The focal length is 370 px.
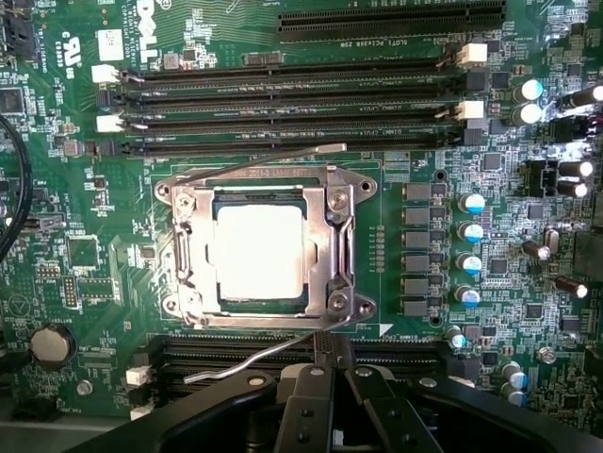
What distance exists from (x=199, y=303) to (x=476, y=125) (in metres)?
0.142

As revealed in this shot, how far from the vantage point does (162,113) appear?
16.6 centimetres

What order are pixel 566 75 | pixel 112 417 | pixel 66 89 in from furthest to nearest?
1. pixel 112 417
2. pixel 66 89
3. pixel 566 75

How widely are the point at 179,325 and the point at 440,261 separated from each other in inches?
5.05

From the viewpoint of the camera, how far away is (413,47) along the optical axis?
15.4 cm

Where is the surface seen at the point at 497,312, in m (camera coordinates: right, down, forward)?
(0.089, 0.037, 0.167)

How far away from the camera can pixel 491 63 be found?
6.01 inches

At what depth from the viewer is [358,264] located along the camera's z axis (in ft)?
0.558

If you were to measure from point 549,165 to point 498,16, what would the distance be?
0.201 feet

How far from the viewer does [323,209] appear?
0.161 metres

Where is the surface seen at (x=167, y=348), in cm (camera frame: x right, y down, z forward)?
(-6.5, 5.8, 18.0)

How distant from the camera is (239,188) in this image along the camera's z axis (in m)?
0.165

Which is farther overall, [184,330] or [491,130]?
[184,330]

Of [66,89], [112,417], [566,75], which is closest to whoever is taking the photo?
[566,75]

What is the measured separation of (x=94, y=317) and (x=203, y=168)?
0.097 meters

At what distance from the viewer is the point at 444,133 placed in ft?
0.484

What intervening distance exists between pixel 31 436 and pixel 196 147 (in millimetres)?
167

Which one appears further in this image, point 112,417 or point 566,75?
point 112,417

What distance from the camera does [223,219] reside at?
6.51 inches

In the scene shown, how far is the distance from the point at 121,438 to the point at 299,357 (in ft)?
0.367

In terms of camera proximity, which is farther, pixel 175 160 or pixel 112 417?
pixel 112 417

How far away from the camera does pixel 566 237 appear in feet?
0.524

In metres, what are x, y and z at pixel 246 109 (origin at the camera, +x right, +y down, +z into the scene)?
(-0.024, -0.053, 0.163)
